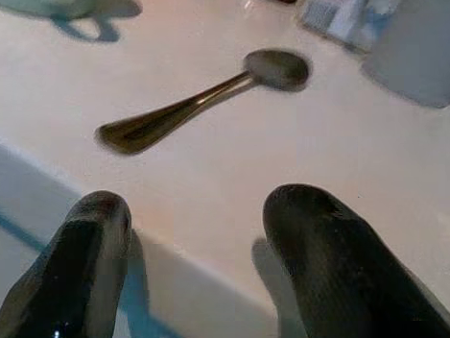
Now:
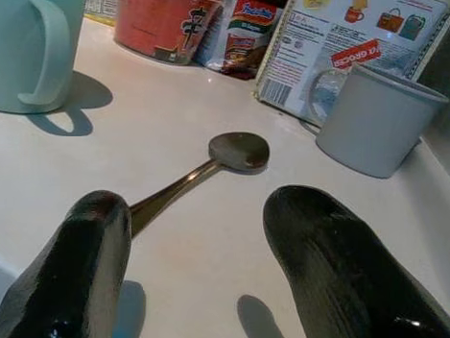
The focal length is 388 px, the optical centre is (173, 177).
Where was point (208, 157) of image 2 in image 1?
[243, 70]
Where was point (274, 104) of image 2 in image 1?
[318, 26]
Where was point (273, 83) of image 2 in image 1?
[319, 1]
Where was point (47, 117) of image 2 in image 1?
[72, 23]
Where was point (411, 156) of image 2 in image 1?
out of view
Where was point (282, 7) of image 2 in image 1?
out of view
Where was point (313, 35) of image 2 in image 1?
out of view
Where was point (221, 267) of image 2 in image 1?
[252, 176]
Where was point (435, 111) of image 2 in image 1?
out of view
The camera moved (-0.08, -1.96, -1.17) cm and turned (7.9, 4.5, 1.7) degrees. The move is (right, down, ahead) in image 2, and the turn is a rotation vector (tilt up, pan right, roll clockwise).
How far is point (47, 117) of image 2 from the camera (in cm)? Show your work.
Same point in image 1: (72, 23)
Lens distortion: small
Corrected for the turn = (72, 23) rotated by (-7.9, -4.5, -1.7) degrees = (40, 83)
Disparity in y = 83 - 117 = -34 px
Pixels from centre = 83 - 177 = -94 px
Depth = (focal length * move down - pixels from centre * move ahead) / disparity = (388 * (-1.96) - (-94) * (-1.17)) / (-34) = (-760.48 - 109.98) / (-34) = -870.46 / (-34) = 25.6 cm
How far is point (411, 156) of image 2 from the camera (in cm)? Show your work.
Same point in image 1: out of view, so can't triangulate
Estimated depth: about 37.2 cm
